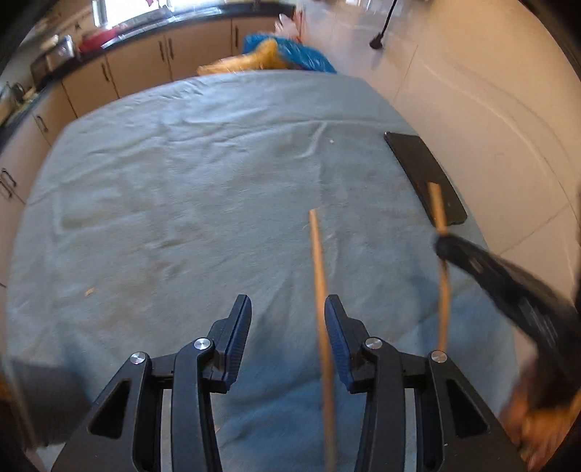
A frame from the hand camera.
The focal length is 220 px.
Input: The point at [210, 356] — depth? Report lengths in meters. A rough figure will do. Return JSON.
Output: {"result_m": 0.07}
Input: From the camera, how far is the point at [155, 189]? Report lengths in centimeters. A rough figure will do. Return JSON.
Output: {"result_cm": 20}
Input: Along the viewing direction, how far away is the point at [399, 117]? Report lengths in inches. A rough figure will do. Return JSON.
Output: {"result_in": 13}
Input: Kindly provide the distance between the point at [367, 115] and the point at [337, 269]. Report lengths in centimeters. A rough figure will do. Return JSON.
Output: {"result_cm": 28}
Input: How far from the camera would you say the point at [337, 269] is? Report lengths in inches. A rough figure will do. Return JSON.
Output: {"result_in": 7}
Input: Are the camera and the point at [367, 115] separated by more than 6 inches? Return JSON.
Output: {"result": true}
